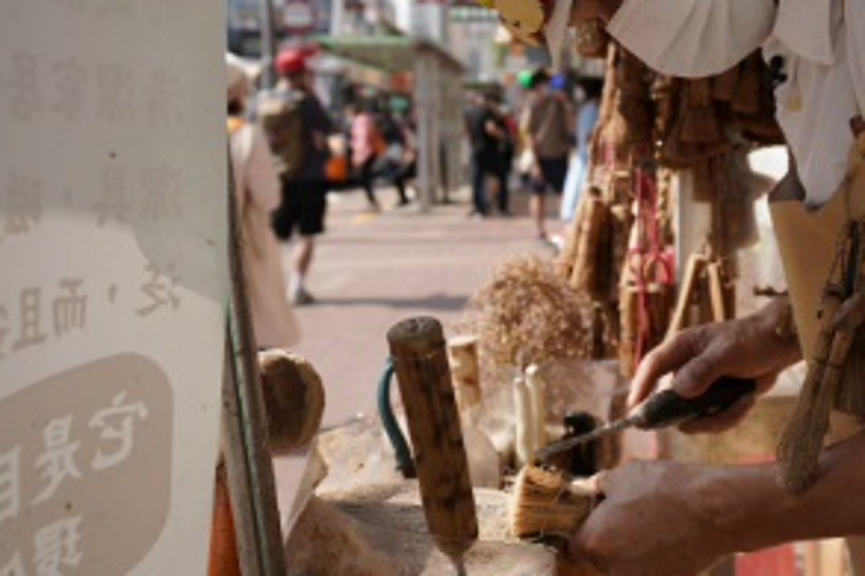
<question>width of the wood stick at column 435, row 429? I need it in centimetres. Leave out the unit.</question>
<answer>3.3</answer>
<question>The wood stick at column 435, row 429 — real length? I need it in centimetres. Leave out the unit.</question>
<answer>15.8</answer>
